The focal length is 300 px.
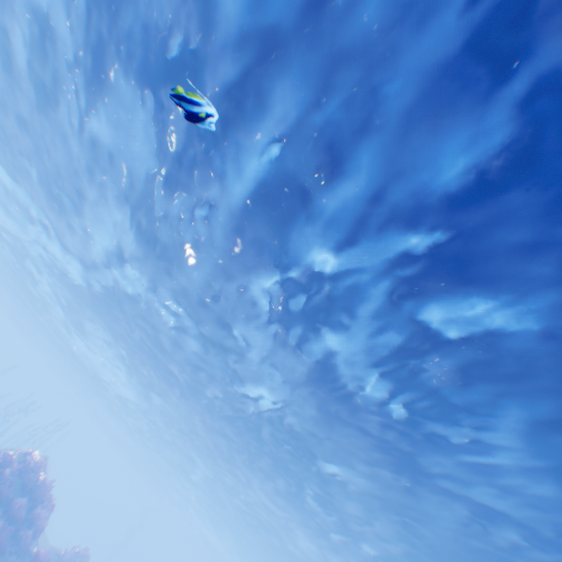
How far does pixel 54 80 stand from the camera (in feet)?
43.2

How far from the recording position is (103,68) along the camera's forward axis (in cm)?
1124

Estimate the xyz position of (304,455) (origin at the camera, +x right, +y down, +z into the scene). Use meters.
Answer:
(1.31, 9.81, 16.85)

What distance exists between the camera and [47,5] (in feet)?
37.0

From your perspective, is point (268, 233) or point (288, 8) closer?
point (288, 8)

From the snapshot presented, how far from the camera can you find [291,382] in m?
14.2

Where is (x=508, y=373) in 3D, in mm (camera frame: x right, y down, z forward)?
(6121, 2498, 8255)

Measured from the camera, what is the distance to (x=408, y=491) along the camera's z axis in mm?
13152

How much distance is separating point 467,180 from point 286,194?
4.76 m

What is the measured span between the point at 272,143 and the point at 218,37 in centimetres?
300

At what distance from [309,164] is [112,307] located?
19.9 metres

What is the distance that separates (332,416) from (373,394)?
301cm

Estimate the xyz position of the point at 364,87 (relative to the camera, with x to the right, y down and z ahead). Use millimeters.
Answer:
(1877, -4367, 6988)

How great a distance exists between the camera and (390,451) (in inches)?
494

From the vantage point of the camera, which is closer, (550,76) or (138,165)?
(550,76)

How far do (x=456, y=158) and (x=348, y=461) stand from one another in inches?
550

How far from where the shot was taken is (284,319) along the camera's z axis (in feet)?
40.3

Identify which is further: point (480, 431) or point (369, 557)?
point (369, 557)

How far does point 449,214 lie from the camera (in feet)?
23.8

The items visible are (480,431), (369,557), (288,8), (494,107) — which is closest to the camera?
(494,107)

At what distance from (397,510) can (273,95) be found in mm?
17934

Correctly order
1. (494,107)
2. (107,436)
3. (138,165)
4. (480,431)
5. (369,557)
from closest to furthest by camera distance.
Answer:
(494,107) < (480,431) < (138,165) < (369,557) < (107,436)

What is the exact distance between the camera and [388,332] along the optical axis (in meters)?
9.79
